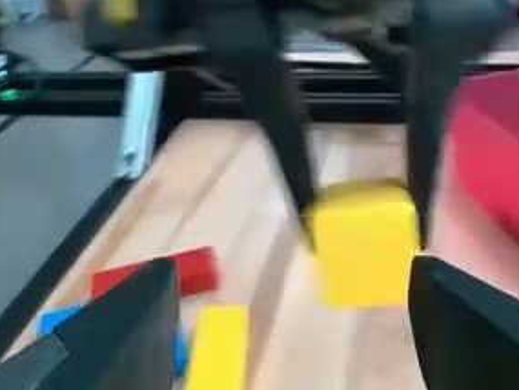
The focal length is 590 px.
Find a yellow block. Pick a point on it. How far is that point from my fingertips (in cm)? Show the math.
Where the fingertips would meet: at (289, 285), depth: about 10.9 cm
Yellow block: at (215, 378), depth: about 27.7 cm
Forward = object depth - fingertip depth = 27.7 - 10.9 = 16.8 cm
Right of the fingertips: about -1.8 cm
Down from the fingertips: about 7.2 cm
Distance = sqrt(forward^2 + right^2 + down^2) = sqrt(16.8^2 + (-1.8)^2 + 7.2^2) = 18.4 cm
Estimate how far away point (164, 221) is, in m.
0.422
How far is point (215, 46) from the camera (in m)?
0.195
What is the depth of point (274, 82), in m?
0.195
